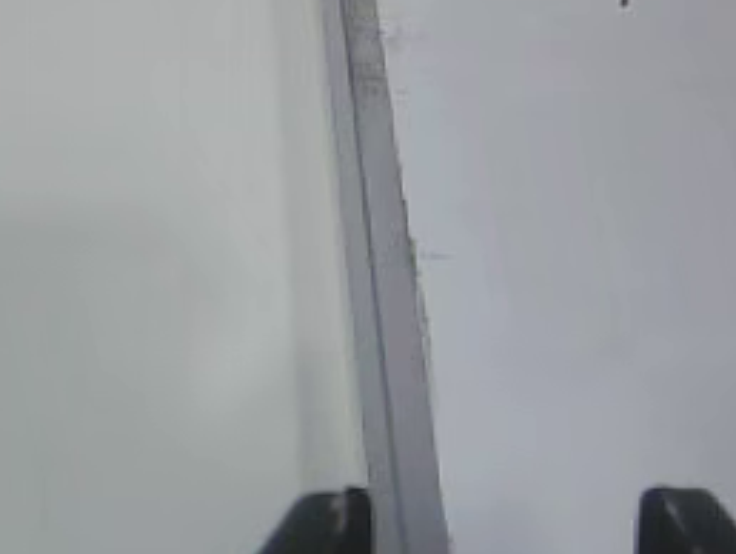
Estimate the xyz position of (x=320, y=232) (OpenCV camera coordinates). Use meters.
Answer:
(-0.013, -0.013, 0.397)

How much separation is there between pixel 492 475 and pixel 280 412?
0.190 feet

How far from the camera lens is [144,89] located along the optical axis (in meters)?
0.43

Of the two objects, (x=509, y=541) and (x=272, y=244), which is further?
(x=272, y=244)

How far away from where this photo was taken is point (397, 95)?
42.0cm

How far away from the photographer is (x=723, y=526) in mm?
105

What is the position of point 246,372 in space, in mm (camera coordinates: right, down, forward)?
(-31, 25, 372)

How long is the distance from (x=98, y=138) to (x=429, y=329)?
4.79 inches

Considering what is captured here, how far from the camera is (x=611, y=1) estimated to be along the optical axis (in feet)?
1.45

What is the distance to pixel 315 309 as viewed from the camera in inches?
15.04

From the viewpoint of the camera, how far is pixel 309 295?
15.17 inches

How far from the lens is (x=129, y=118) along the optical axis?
426 millimetres

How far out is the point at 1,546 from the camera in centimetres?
34.6

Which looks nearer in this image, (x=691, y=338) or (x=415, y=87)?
(x=691, y=338)

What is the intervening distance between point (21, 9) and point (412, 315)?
0.17 metres

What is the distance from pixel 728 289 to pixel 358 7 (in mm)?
152

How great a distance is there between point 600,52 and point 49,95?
0.552 feet

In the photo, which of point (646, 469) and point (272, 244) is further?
point (272, 244)

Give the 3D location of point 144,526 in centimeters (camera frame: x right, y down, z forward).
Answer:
(-5.3, 6.0, 34.7)

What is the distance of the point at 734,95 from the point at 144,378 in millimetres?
191

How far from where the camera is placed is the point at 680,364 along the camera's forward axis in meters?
0.36
